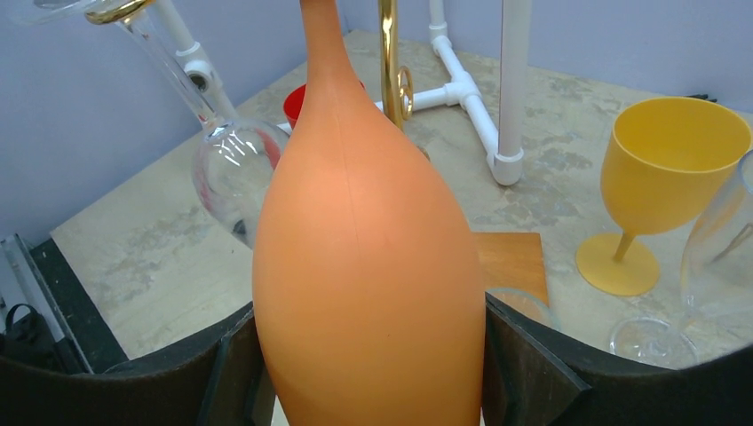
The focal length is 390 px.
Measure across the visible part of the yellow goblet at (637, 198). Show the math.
True span ≈ 18.1 cm
Endpoints: (583, 275), (706, 101)
Span in the image = √((706 − 583)² + (275 − 101)²) = 213 px
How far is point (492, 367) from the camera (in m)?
0.109
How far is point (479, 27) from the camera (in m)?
0.665
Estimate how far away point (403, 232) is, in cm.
8.8
